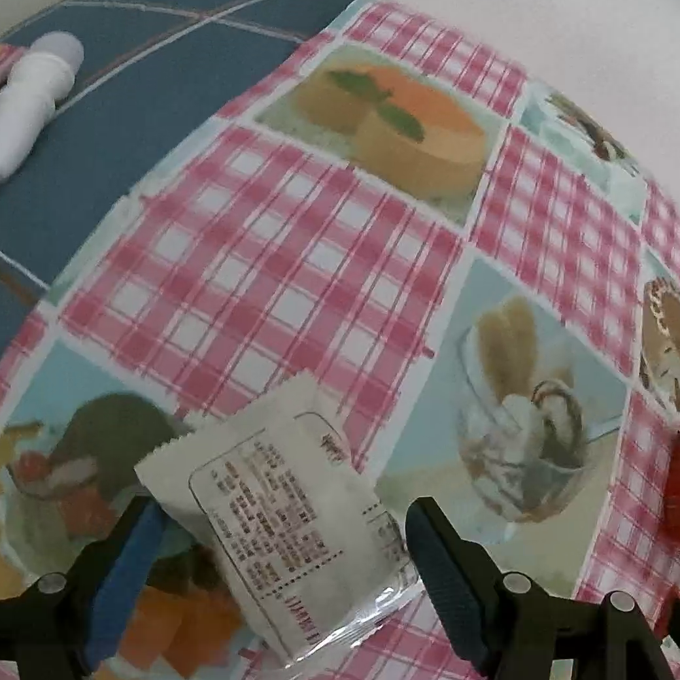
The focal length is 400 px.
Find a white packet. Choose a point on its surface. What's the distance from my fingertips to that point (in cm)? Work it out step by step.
Where the fingertips would meet: pixel (280, 503), depth ≈ 13.1 cm
White packet: pixel (313, 561), depth ≈ 10.5 cm
Forward = object depth − fingertip depth = 10.5 − 13.1 = -2.6 cm
Right of the fingertips ≈ 0.9 cm
Down from the fingertips ≈ 1.0 cm
Straight-line distance = √(forward² + right² + down²) = √((-2.6)² + 0.9² + 1.0²) = 2.9 cm
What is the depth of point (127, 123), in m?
0.156
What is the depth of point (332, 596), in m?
0.103
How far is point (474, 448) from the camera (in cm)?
13.8
